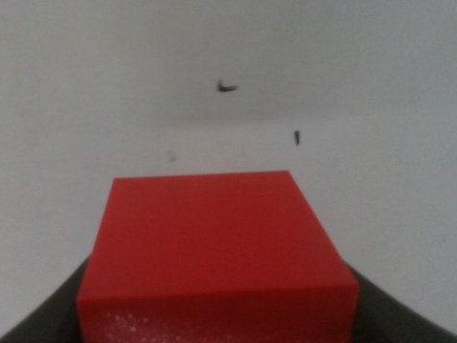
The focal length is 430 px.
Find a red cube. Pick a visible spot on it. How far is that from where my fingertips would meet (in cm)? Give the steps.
Where the fingertips would meet: pixel (218, 277), depth ≈ 11.9 cm
Red cube: pixel (217, 268), depth ≈ 8.3 cm
Ahead = object depth − fingertip depth = 8.3 − 11.9 = -3.6 cm
Right of the fingertips ≈ -0.1 cm
Down from the fingertips ≈ -1.0 cm
Straight-line distance = √(ahead² + right² + down²) = √((-3.6)² + (-0.1)² + (-1.0)²) = 3.7 cm
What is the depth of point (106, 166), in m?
0.17
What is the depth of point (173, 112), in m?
0.17
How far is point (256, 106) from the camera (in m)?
0.17
